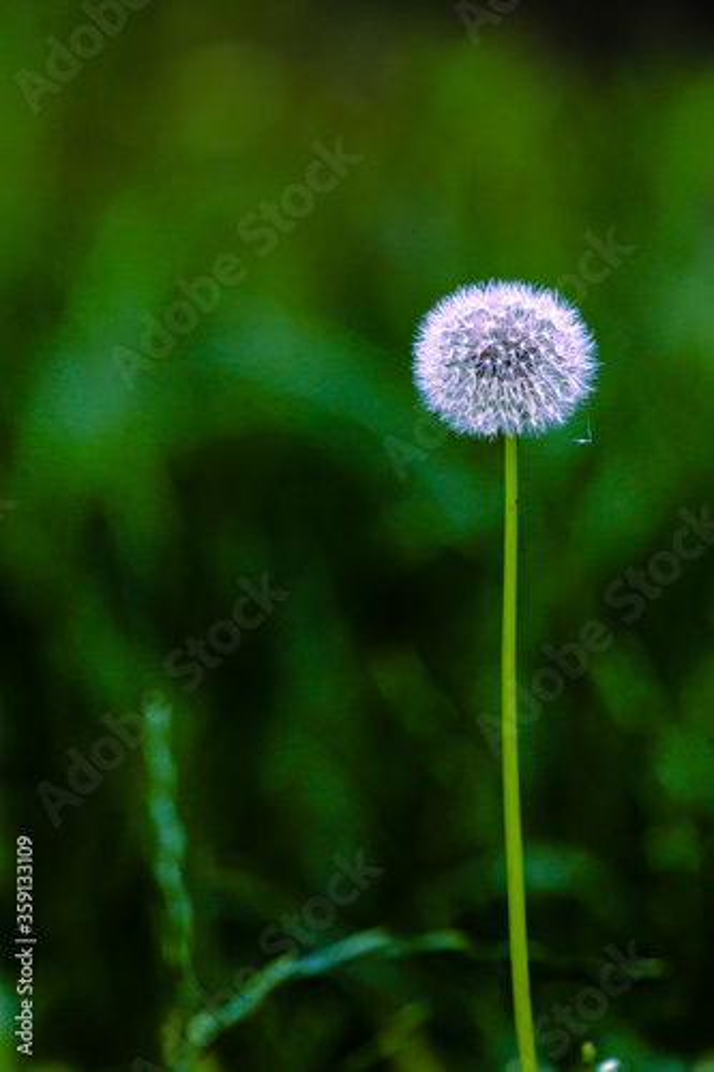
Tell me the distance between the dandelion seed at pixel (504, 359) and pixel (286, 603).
5.5 inches.
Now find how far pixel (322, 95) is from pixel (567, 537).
6.5 inches.
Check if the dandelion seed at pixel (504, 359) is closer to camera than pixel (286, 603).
Yep.
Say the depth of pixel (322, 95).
22.7 inches.
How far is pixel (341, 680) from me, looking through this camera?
21.3 inches.
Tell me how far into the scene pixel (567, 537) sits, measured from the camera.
21.7 inches.
